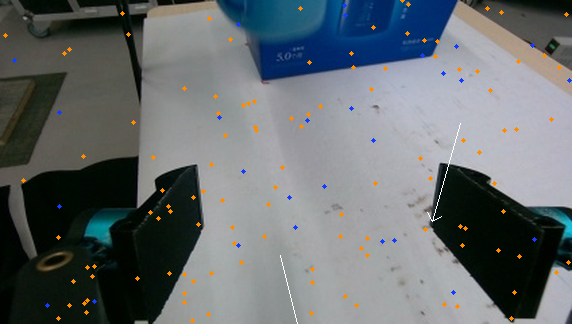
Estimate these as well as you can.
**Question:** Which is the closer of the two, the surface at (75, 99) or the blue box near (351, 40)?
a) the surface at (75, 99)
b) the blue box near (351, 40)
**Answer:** b) the blue box near (351, 40)

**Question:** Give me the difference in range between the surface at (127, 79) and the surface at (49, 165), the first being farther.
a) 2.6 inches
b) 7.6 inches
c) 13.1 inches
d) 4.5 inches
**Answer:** c) 13.1 inches

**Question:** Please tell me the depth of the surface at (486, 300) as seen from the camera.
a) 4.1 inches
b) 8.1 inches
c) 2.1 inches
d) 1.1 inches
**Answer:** b) 8.1 inches

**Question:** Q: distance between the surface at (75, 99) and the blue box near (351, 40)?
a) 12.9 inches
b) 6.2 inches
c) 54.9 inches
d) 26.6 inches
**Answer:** c) 54.9 inches

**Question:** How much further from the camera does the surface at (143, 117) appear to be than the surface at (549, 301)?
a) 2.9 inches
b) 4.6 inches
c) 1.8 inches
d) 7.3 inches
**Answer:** b) 4.6 inches

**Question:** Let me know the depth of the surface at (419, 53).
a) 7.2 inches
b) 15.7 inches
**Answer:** b) 15.7 inches

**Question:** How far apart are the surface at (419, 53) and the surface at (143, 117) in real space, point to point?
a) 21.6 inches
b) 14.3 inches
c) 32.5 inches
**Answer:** b) 14.3 inches

